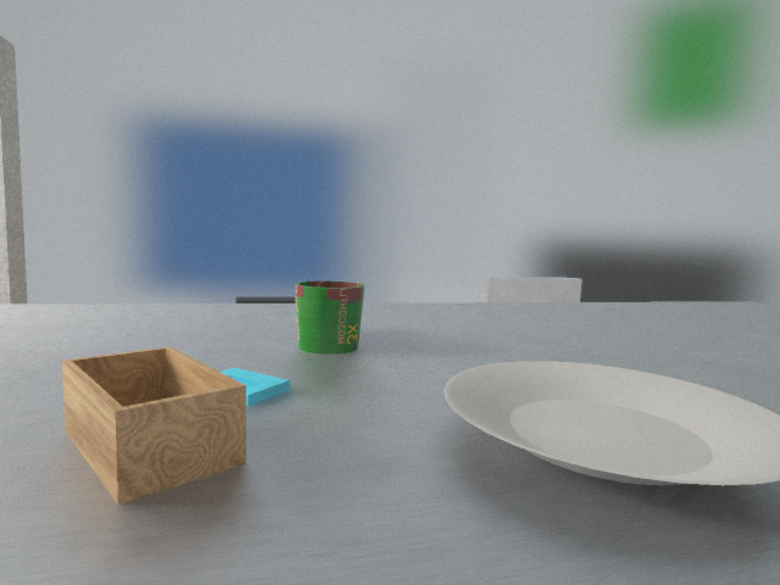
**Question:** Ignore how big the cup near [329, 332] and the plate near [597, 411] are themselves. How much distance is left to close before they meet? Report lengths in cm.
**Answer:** 16

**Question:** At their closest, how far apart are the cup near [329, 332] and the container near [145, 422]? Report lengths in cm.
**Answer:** 18

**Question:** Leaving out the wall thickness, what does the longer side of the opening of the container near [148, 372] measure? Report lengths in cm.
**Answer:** 10

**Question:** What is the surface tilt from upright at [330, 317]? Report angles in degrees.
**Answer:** 4

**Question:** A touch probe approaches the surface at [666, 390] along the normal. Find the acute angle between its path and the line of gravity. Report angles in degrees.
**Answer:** 26

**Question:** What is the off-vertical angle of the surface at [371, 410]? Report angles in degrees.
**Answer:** 90

